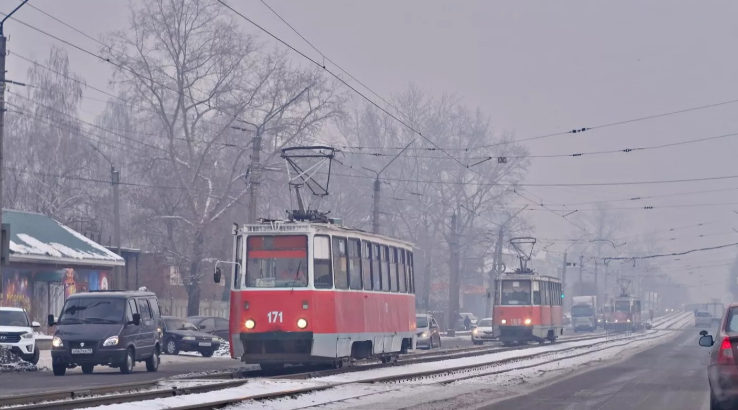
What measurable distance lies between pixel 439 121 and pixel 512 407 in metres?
57.3

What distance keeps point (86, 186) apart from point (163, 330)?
3805 centimetres

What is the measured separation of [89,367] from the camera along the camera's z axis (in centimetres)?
2683

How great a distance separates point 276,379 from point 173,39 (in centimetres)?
3174

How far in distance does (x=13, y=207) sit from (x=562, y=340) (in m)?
31.9

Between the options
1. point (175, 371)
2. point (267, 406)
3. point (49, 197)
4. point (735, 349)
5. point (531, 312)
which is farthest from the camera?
point (49, 197)

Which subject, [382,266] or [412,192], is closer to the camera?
[382,266]

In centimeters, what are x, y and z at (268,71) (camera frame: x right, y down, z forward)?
(-453, -604, 5198)

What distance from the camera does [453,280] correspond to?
237 feet

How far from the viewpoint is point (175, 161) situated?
50585 millimetres

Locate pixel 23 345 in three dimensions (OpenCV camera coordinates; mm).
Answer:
(-9095, 3697, 30099)

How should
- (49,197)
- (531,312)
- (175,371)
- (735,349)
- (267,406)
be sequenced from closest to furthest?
(735,349)
(267,406)
(175,371)
(531,312)
(49,197)

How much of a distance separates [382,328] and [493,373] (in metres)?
3.40

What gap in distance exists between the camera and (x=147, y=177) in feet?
175

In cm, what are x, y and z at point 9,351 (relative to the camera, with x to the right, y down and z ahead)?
(-933, 379, 2961)

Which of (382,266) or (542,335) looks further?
(542,335)

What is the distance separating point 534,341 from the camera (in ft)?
175

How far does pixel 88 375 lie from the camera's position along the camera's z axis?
26.1 metres

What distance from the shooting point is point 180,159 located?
5168 centimetres

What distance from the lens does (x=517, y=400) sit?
18.4 meters

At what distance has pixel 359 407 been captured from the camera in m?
16.5

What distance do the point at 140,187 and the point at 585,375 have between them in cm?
3171

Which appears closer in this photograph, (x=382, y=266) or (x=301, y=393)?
(x=301, y=393)
